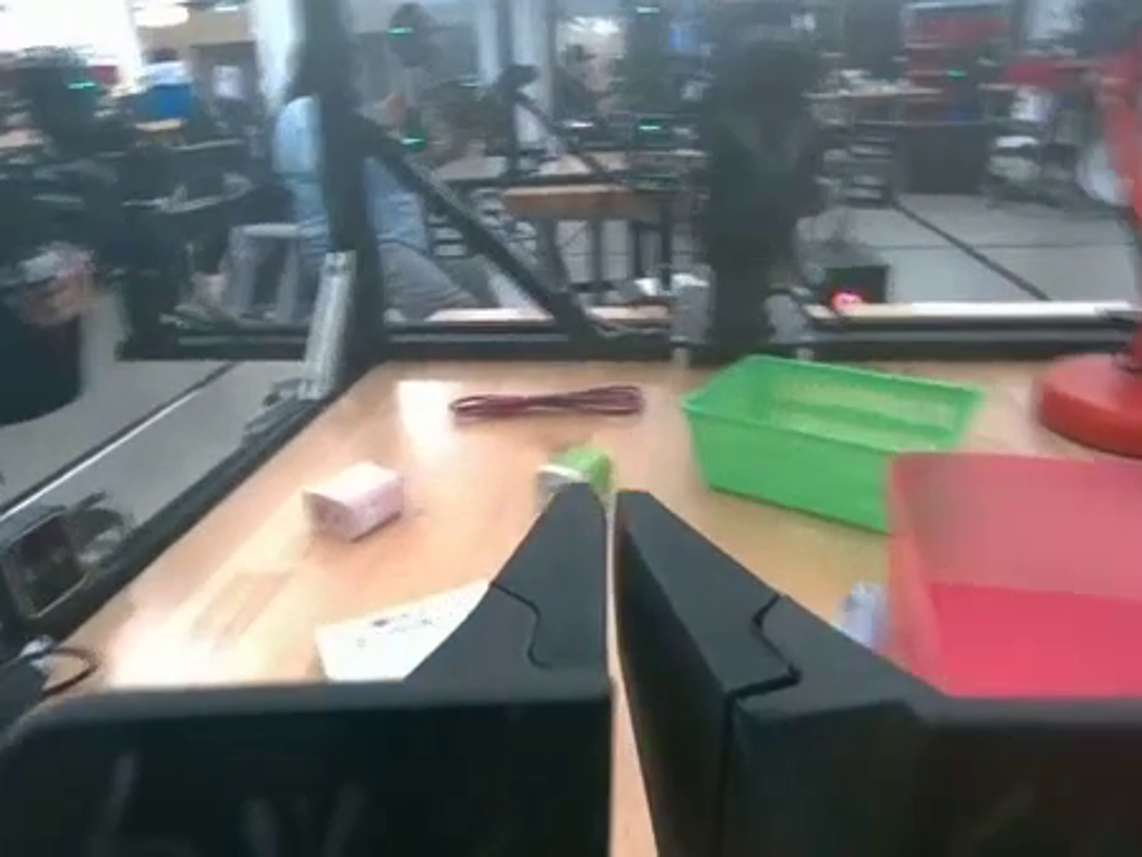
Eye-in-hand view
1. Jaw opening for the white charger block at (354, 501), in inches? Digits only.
2.2
